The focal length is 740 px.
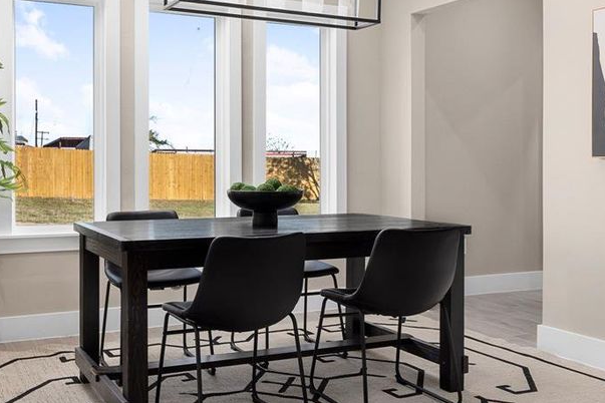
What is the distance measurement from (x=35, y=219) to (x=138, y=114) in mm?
950

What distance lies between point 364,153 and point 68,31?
238 cm

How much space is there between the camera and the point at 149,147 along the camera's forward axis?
501cm

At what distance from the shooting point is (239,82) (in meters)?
5.21

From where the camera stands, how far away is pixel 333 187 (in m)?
5.66

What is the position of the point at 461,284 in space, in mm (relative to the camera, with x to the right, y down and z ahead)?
(758, 394, 3619)

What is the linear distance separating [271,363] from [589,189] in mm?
1971

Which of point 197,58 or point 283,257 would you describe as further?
point 197,58

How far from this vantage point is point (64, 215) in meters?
4.79

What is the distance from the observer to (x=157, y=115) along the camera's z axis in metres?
5.08

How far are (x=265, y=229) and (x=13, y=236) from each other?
6.20 feet

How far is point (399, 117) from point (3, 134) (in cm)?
284

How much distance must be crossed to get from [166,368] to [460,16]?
3.98 meters

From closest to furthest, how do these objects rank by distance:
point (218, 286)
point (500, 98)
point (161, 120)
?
point (218, 286)
point (161, 120)
point (500, 98)

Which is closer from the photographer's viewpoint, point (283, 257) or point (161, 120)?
point (283, 257)

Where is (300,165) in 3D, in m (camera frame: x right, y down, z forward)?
(-0.02, -0.27, 5.66)

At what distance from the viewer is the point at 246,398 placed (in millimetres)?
3428

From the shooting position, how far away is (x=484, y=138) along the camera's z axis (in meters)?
6.14

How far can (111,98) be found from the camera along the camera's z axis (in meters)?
4.75

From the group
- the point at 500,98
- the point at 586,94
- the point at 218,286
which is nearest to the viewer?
the point at 218,286

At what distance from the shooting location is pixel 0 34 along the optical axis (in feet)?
14.5

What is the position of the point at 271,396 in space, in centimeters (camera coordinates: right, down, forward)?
(-14, 89, 345)

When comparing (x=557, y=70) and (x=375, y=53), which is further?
(x=375, y=53)
